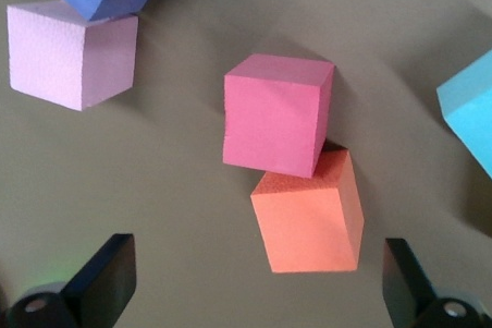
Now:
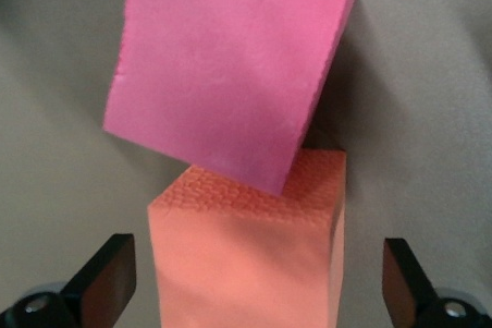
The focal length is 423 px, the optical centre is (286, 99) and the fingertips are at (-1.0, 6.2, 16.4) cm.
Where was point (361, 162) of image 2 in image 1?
[358, 153]
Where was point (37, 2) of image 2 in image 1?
[162, 98]
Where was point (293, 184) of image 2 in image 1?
[319, 171]
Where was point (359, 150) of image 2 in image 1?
[355, 146]
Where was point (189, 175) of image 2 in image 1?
[266, 177]
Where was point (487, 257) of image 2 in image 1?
[441, 194]
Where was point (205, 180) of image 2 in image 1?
[274, 178]
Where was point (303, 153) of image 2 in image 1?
[322, 154]
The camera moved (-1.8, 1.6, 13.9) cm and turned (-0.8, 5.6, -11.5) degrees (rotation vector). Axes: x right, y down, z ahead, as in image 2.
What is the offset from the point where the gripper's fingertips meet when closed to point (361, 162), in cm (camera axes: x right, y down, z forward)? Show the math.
Same point in image 1: (358, 153)
Lens distortion: small
Without the rotation = (358, 153) rotated by (0.8, -5.6, 11.5) degrees = (305, 156)
Shift in x = 305 - 361 = -56 px
Pixels from centre = 305 - 286 = 19 px
Depth = (focal length × move right - pixels from centre × move ahead) / shift = (423 × (-1.8) - 19 × 13.9) / (-56) = (-761.4 - 264.1) / (-56) = -1025.5 / (-56) = 18.3 cm
Right of the camera = (x - centre x) × depth / focal length = (361 - 286) × 18.3 / 423 = 3.2 cm
Down from the camera = (y - centre y) × depth / focal length = (162 - 99) × 18.3 / 423 = 2.7 cm
Offset = (right, down, depth) - fingertips = (3.2, 2.7, 18.3) - (-1.0, 6.2, 16.4) = (4.2, -3.5, 1.9) cm
Between the fingers? no
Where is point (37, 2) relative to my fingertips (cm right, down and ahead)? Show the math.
Same point in image 1: (162, 98)
Lens distortion: small
Without the rotation = (162, 98) rotated by (0.8, -5.6, 11.5) degrees = (119, 62)
Shift in x = 119 - 37 = 82 px
Pixels from centre = 119 - 286 = -167 px
Depth = (focal length × move right - pixels from centre × move ahead) / shift = (423 × (-1.8) - (-167) × 13.9) / 82 = (-761.4 - (-2321.3)) / 82 = 1559.9 / 82 = 19.0 cm
Right of the camera = (x - centre x) × depth / focal length = (37 - 286) × 19.0 / 423 = -11.2 cm
Down from the camera = (y - centre y) × depth / focal length = (2 - 99) × 19.0 / 423 = -4.4 cm
Offset = (right, down, depth) - fingertips = (-11.2, -4.4, 19.0) - (-1.0, 6.2, 16.4) = (-10.2, -10.6, 2.6) cm
Between the fingers? no
